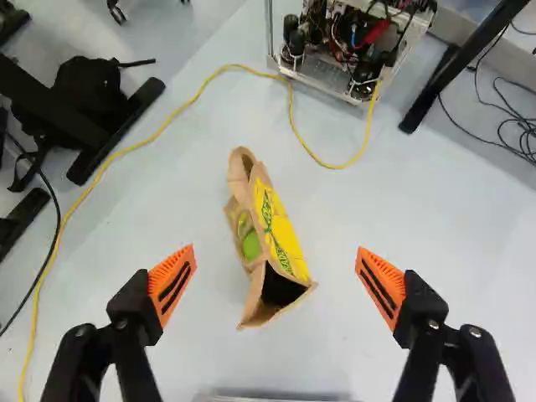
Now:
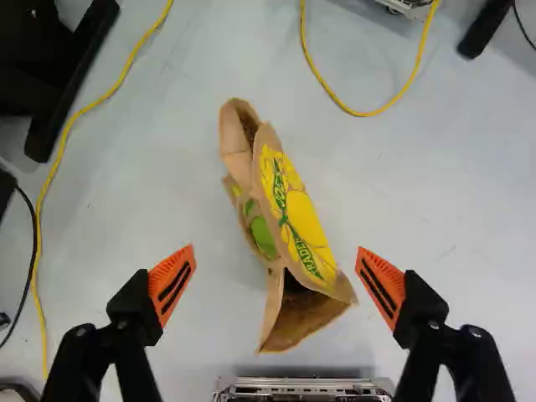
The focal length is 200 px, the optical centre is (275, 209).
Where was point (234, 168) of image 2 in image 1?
[235, 191]
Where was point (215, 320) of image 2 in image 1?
[201, 336]
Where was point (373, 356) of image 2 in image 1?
[349, 382]
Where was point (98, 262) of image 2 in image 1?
[103, 273]
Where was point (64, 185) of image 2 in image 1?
[92, 204]
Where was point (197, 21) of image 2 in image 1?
[219, 101]
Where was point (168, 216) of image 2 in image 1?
[175, 235]
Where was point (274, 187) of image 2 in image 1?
[263, 207]
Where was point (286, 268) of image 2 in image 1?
[266, 261]
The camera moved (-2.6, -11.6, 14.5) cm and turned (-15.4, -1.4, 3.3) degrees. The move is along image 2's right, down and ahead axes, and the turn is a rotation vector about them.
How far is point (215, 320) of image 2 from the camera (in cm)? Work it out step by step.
Same point in image 1: (201, 336)
Lens distortion: small
Corrected for the turn = (201, 336) rotated by (15.4, 1.4, -3.3) degrees = (220, 273)
Shift in y = 273 - 320 = -47 px
Pixels from centre = 273 - 209 = 64 px
Depth = (focal length · move down - pixels from centre · move ahead) / shift = (200 · (-11.6) - 64 · 14.5) / (-47) = (-2320 - 928) / (-47) = -3248 / (-47) = 69.1 cm
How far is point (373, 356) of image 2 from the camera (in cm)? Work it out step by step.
Same point in image 1: (349, 382)
Lens distortion: small
Corrected for the turn = (349, 382) rotated by (15.4, 1.4, -3.3) degrees = (349, 302)
Shift in y = 302 - 356 = -54 px
Pixels from centre = 302 - 209 = 93 px
Depth = (focal length · move down - pixels from centre · move ahead) / shift = (200 · (-11.6) - 93 · 14.5) / (-54) = (-2320 - 1348.5) / (-54) = -3668.5 / (-54) = 67.9 cm
